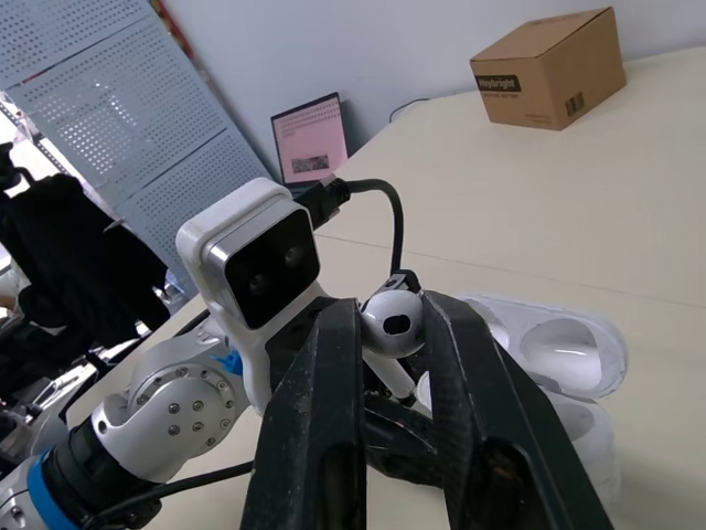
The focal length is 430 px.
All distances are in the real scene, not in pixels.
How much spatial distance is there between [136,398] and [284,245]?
124mm

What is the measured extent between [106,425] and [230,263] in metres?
0.133

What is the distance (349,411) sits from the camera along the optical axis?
63 millimetres

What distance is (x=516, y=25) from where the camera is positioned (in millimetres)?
656

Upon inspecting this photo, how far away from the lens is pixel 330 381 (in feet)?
0.221

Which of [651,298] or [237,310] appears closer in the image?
[237,310]

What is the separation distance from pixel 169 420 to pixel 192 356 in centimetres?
3.4

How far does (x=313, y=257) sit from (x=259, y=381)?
6.5 centimetres

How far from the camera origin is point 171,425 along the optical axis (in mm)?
221

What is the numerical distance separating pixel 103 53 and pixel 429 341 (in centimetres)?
155.7

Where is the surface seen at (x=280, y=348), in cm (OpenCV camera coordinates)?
(-3.2, 3.6, 19.3)

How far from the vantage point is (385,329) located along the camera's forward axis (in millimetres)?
96

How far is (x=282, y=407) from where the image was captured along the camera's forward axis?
0.067 meters

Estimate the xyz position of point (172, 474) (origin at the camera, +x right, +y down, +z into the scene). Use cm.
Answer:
(-10.0, 11.4, 23.8)

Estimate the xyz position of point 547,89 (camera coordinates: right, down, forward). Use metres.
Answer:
(0.228, -0.208, 0.503)

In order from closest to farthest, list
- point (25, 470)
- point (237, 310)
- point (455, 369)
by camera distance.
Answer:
1. point (455, 369)
2. point (237, 310)
3. point (25, 470)

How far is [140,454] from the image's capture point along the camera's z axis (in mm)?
220

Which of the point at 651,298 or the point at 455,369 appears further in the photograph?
the point at 651,298

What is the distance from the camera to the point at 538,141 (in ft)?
1.758

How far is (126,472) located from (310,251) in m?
0.155

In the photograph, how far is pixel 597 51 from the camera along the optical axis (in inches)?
19.73

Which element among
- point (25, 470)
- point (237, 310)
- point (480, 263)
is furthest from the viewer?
point (480, 263)

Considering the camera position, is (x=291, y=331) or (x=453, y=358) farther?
(x=291, y=331)
